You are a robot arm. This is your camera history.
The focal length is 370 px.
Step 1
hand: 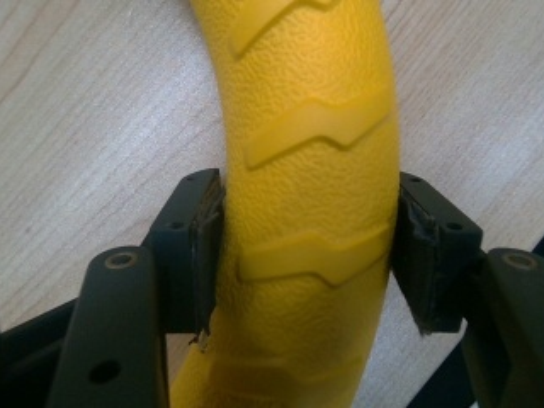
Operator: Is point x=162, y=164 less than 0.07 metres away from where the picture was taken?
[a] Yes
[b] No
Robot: [b]
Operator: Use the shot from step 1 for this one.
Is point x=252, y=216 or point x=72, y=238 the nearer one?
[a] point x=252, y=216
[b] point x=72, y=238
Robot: [a]
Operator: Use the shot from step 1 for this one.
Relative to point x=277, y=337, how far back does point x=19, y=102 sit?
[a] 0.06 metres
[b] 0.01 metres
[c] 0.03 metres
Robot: [c]
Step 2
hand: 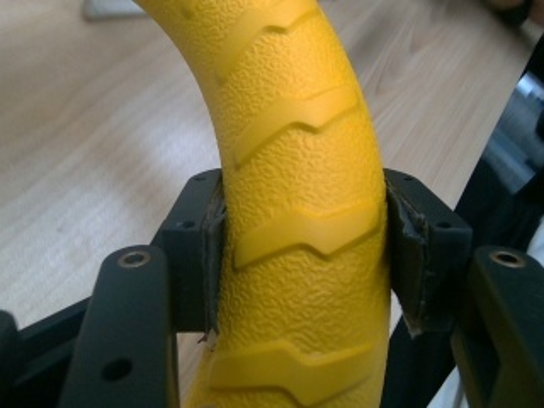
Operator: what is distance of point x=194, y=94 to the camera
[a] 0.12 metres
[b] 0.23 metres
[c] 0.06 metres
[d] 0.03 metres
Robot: [b]
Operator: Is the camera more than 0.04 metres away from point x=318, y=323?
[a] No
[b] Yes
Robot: [b]
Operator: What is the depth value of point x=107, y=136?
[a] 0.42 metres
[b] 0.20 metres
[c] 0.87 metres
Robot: [b]
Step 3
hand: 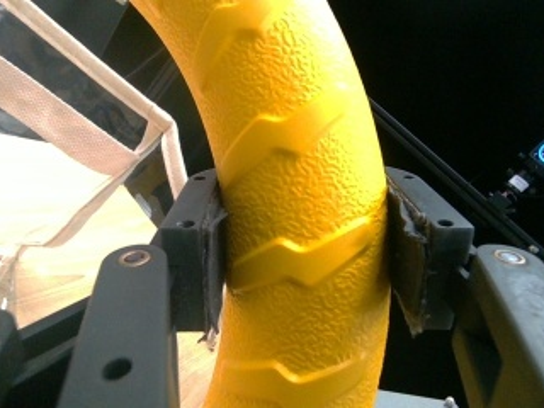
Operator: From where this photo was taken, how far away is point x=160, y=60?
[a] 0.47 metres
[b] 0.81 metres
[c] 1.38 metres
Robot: [c]
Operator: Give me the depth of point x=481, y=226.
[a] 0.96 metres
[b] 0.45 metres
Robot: [a]
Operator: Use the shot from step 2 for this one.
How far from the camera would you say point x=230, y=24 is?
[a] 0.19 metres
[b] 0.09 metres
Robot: [b]
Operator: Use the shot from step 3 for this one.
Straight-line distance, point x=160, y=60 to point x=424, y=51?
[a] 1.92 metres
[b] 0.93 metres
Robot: [b]
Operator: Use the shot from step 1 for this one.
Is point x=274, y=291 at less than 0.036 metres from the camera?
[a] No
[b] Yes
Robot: [a]
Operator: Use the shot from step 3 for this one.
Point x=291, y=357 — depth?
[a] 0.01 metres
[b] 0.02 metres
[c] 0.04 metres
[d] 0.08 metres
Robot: [d]
